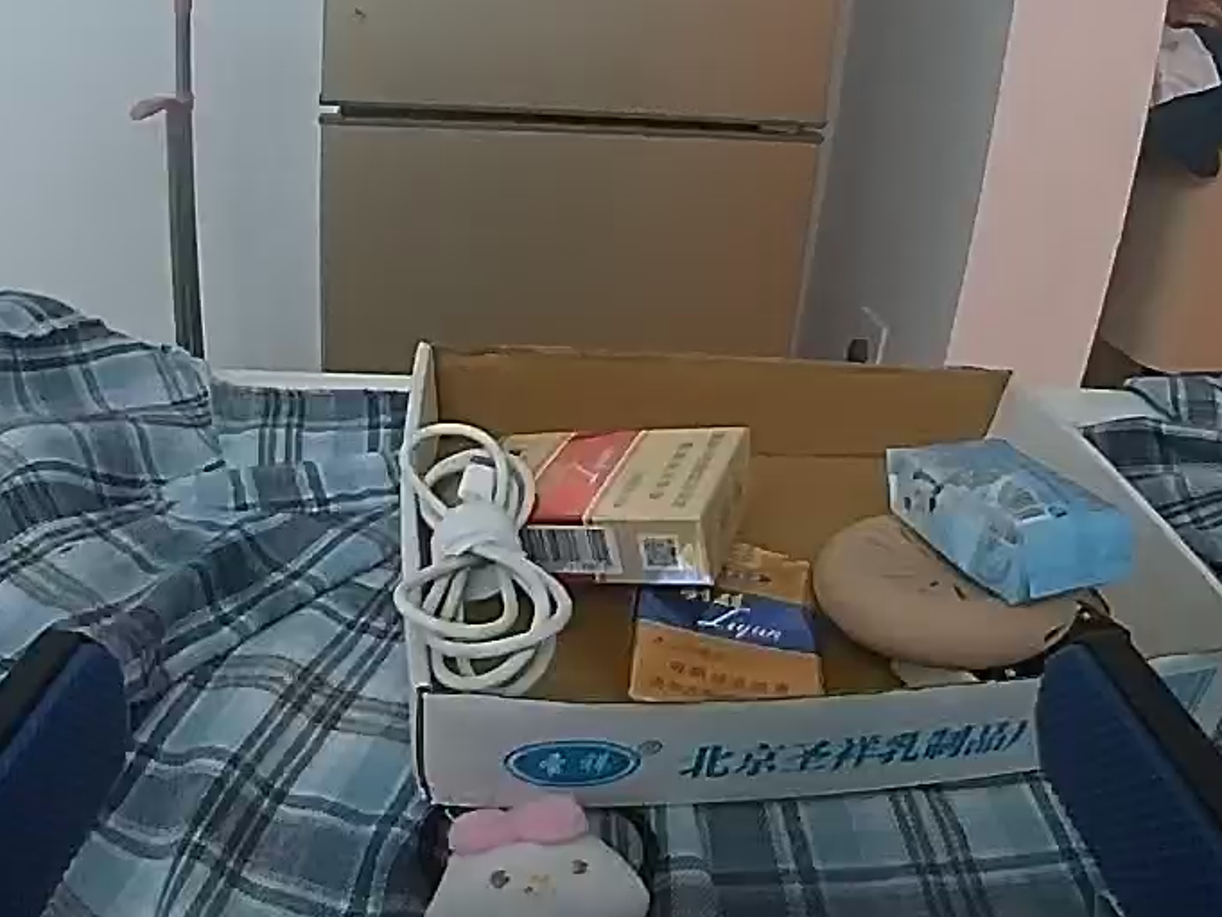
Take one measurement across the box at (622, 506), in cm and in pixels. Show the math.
Physical size ≈ 6.0 cm
Endpoints: (533, 506), (741, 506)
Size in pixels = 741 - 533 = 208 px
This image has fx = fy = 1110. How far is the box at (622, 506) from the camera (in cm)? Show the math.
Depth = focal length × physical size / size in pixels = 1110 × 6.0 / 208 = 32.0 cm
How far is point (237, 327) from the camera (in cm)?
164.7
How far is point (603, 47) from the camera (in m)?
1.07
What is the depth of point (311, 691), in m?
0.29
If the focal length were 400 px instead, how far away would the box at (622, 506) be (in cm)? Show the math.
Depth = focal length × physical size / size in pixels = 400 × 6.0 / 208 = 11.5 cm
